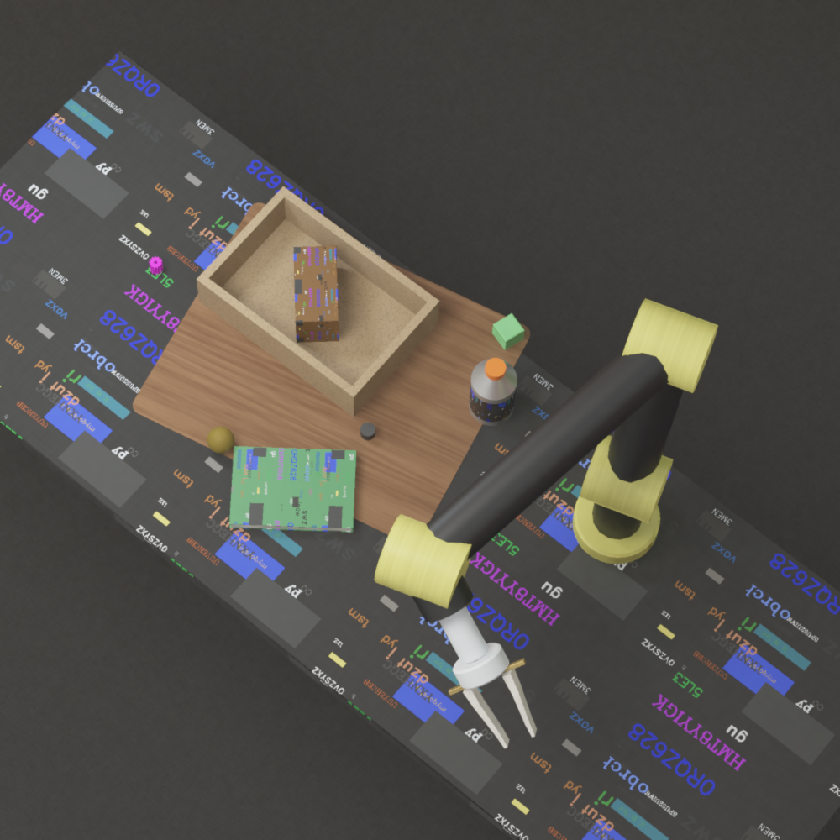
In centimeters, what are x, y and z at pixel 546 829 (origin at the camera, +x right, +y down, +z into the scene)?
(17.6, 57.0, 380.4)

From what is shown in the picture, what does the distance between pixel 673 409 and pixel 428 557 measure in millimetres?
409

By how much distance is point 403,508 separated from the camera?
13.073 ft

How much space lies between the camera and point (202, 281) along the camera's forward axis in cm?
403.8

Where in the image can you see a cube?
(508, 331)

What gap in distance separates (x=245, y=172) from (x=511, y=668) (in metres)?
0.999

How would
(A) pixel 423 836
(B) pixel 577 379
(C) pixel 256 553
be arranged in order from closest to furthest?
1. (C) pixel 256 553
2. (A) pixel 423 836
3. (B) pixel 577 379

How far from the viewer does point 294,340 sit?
160.74 inches

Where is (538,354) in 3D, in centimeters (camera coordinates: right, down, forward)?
(21.7, -12.0, 503.3)

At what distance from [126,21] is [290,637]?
5.905 feet

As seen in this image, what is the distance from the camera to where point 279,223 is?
4152 millimetres

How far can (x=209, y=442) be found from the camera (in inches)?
156.98

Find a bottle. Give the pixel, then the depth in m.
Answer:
[492,391], 3.944 m

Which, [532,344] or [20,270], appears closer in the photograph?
[20,270]

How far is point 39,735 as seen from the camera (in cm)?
473.1

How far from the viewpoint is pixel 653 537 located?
394.2 centimetres

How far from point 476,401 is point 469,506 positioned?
0.447 meters

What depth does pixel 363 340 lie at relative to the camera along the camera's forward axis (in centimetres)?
408.5

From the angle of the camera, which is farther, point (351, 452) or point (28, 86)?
point (28, 86)
